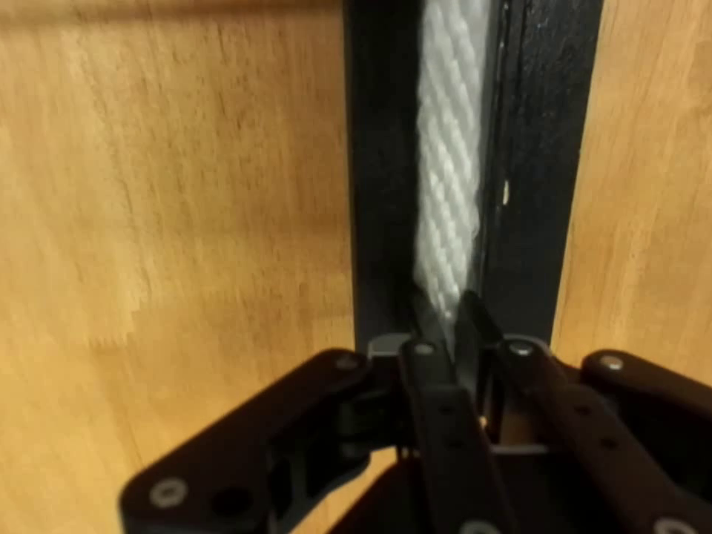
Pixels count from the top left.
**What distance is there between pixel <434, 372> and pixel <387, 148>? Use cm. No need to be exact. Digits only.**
7

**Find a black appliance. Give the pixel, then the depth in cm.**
not in the image

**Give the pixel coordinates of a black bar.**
<540, 185>

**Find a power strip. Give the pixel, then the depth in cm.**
not found

